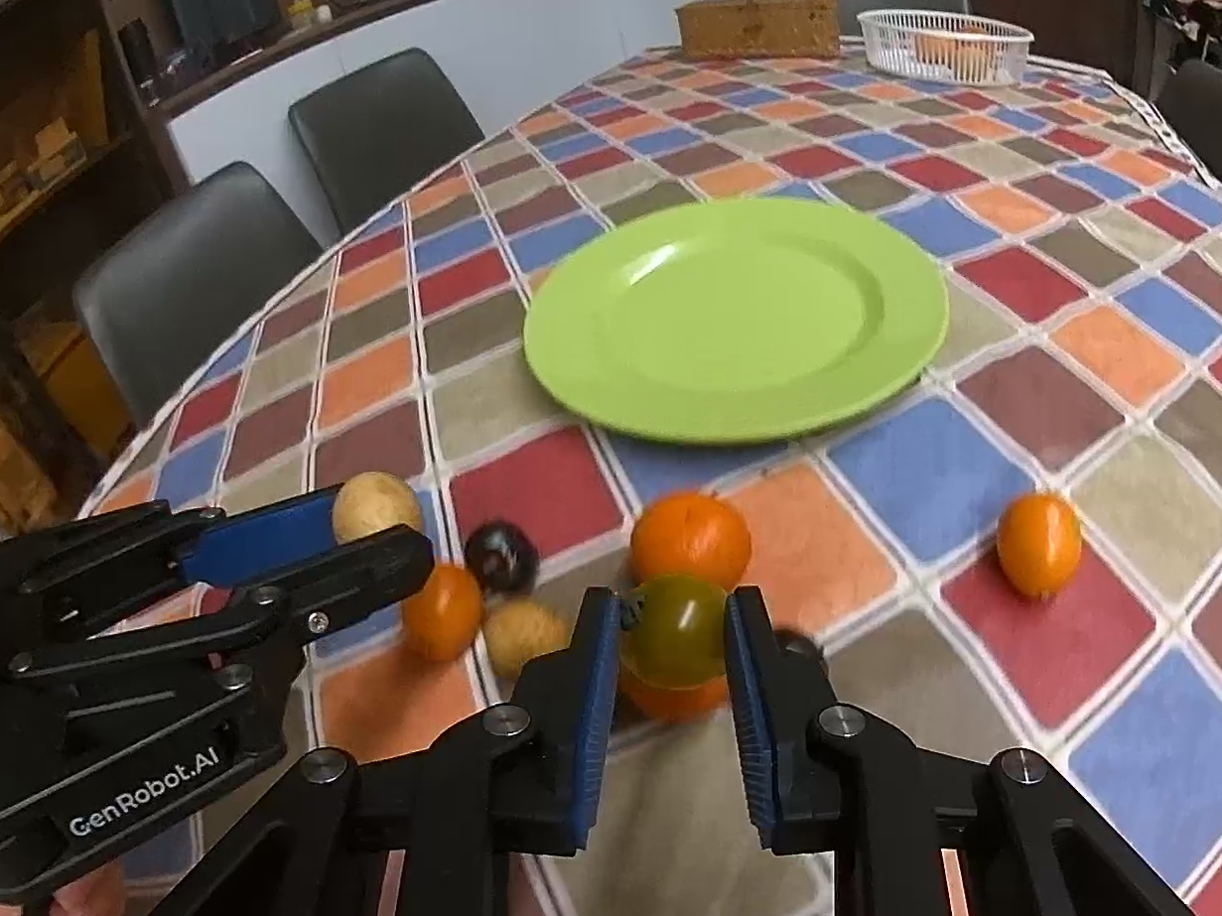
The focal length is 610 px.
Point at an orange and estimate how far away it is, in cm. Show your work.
Location: (687, 533)
Opposite edges: (632, 534), (750, 544)
Apparent span = √((750 − 632)² + (544 − 534)²) = 118 px
Real span ≈ 3.9 cm
Distance = focal length × real span / apparent span = 610 × 3.9 / 118 = 20.2 cm
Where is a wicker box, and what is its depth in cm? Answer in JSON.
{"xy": [786, 22], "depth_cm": 77.9}
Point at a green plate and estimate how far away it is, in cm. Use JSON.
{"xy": [737, 318], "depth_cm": 31.8}
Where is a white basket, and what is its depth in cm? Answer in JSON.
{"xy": [912, 45], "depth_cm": 63.6}
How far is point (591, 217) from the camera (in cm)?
45.1
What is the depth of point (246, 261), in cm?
72.0
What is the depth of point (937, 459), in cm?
23.7
